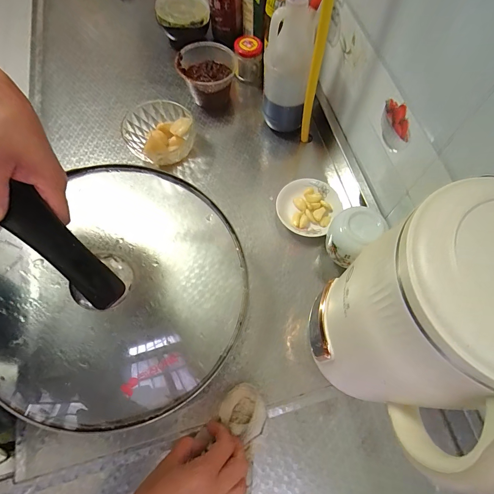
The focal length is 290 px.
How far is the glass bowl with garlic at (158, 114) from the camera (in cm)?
51.6
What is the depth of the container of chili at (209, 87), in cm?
56.6
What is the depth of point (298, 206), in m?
0.484
